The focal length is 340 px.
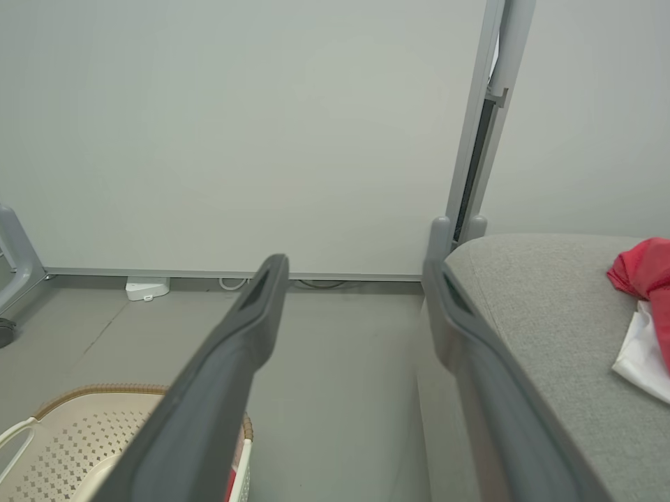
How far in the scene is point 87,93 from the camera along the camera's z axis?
616mm

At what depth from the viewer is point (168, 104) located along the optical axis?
622mm

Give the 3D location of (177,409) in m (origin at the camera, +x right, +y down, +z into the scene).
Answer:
(-0.028, 0.029, 0.063)

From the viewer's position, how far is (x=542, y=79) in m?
0.568

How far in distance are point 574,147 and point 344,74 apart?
46.6 centimetres

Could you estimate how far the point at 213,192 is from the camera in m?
0.715

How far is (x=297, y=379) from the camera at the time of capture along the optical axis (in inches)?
26.39

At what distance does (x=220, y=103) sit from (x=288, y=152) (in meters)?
0.143

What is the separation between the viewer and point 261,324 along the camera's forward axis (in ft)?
0.272

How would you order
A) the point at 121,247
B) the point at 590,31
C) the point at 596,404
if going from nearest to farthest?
the point at 596,404
the point at 590,31
the point at 121,247

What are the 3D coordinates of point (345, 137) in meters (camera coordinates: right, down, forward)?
(0.020, -0.214, 0.641)

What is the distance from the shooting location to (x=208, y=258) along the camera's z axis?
808mm

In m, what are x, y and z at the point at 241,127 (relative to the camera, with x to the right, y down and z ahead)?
(-0.172, -0.228, 0.639)

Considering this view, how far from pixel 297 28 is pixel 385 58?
15.0cm

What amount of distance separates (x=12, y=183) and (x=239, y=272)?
1.612ft

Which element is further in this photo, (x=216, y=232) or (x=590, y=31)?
(x=216, y=232)

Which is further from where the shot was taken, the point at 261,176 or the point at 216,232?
the point at 216,232

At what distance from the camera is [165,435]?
5.9cm

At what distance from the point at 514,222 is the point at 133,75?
79.4 cm

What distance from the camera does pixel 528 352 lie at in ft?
0.950

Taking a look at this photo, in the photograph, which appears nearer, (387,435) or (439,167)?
(387,435)

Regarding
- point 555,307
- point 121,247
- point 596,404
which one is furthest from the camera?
point 121,247

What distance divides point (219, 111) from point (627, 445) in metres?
0.694
